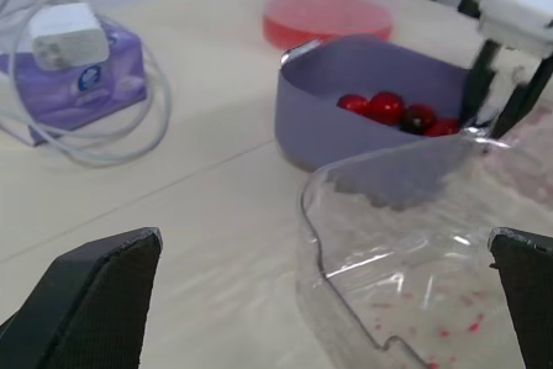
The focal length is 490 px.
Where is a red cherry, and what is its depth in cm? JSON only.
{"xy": [386, 105], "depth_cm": 41.5}
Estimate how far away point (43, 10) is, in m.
0.395
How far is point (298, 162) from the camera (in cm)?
38.0
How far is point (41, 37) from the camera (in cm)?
36.7
